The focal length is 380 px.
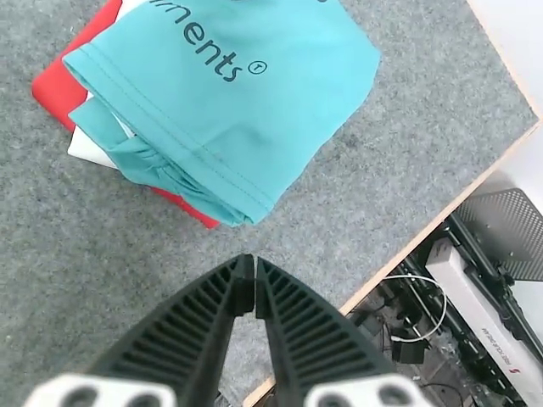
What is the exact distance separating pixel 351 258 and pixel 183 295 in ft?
0.749

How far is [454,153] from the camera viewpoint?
1.169 ft

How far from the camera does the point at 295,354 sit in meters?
0.088

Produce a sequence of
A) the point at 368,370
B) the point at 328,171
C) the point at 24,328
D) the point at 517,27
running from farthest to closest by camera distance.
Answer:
the point at 517,27
the point at 328,171
the point at 24,328
the point at 368,370

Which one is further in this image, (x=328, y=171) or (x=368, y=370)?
(x=328, y=171)

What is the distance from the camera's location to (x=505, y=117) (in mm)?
377

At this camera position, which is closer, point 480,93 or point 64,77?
point 64,77

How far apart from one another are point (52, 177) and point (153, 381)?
225 mm

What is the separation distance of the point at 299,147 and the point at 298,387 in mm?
165

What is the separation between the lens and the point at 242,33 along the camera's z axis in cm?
23.4

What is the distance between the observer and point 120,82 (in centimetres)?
21.6

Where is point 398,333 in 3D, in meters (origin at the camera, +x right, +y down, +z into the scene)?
(0.327, 0.358, 1.060)

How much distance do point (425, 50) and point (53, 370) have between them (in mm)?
391

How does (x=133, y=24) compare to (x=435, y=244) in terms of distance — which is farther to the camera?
(x=435, y=244)

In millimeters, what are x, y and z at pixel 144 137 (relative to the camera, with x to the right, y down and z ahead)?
(-75, -37, 212)

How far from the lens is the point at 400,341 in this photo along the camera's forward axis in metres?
1.051

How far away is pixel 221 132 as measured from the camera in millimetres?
220

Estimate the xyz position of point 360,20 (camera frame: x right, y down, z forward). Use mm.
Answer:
(71, -163, 341)

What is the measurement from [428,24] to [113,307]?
363mm

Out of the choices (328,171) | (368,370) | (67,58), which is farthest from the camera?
(328,171)

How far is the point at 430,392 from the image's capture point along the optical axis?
1.076m

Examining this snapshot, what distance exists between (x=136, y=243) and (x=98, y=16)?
0.500ft

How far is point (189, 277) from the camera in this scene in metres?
0.276
